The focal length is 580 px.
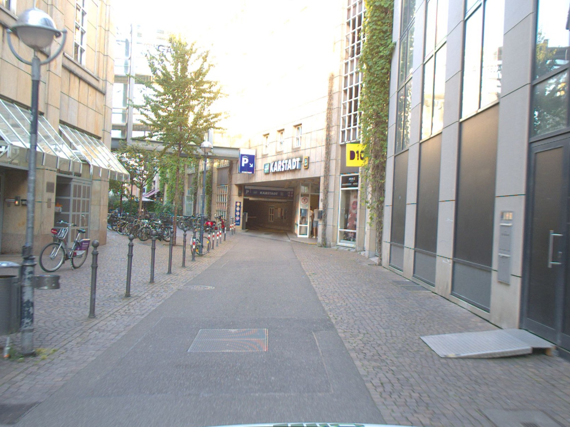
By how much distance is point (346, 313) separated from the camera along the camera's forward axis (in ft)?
29.1

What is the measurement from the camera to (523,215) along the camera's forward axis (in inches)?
294

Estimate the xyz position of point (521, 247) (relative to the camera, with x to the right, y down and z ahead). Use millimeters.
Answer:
(3118, 422, 7573)

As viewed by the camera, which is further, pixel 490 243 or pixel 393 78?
pixel 393 78

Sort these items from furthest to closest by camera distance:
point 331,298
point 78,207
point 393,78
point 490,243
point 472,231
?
point 78,207, point 393,78, point 331,298, point 472,231, point 490,243

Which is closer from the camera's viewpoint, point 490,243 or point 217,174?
point 490,243

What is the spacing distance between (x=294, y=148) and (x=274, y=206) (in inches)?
647

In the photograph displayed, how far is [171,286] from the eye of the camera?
39.1 feet

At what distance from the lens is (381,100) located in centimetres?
1774

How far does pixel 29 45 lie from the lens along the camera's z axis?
608 centimetres

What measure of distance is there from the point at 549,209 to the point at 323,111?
2196 cm

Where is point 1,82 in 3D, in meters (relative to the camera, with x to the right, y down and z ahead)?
(-6.70, -2.96, 13.60)

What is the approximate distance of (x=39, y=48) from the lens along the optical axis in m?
6.12

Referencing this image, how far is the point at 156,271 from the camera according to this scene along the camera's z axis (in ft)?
48.5

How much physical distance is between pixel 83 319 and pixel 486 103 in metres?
6.91

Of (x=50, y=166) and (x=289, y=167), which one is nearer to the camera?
(x=50, y=166)

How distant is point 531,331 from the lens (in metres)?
7.08

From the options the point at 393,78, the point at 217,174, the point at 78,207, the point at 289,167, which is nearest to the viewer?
the point at 393,78

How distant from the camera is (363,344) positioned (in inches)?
271

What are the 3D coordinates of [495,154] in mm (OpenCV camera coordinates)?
(3186, -855, 8697)

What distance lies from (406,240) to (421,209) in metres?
1.34

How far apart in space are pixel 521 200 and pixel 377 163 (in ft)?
34.0

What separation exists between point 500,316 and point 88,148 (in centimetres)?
1419
